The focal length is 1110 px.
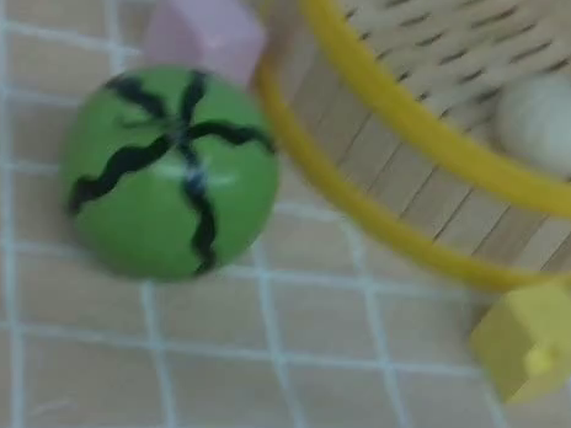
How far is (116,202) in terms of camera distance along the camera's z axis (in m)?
0.382

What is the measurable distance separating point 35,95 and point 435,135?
160 millimetres

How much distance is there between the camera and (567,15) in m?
0.616

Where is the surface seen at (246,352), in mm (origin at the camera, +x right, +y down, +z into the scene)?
(-15, 52, 419)

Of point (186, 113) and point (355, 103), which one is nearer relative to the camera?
point (186, 113)

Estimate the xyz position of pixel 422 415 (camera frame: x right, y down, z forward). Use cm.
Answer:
(5.4, 8.0, 43.3)

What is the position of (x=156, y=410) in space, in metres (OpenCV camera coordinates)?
(-0.044, 0.067, 0.384)

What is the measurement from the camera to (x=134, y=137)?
0.377 metres

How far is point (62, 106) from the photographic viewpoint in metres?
0.465

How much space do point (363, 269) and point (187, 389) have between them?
4.40 inches

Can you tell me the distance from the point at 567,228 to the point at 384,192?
0.082m

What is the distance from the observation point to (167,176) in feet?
1.235

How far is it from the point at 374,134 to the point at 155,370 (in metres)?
0.142

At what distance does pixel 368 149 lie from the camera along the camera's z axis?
474 millimetres

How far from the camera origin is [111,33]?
20.02 inches

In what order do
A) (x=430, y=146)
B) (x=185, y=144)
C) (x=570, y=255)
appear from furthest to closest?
(x=570, y=255) → (x=430, y=146) → (x=185, y=144)

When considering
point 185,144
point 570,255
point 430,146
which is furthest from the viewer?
point 570,255

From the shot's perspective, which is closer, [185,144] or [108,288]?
[185,144]

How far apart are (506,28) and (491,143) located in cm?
10.9

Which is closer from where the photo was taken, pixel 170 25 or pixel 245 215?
pixel 245 215

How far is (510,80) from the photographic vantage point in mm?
571

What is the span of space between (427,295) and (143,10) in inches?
7.29

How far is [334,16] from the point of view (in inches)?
18.49
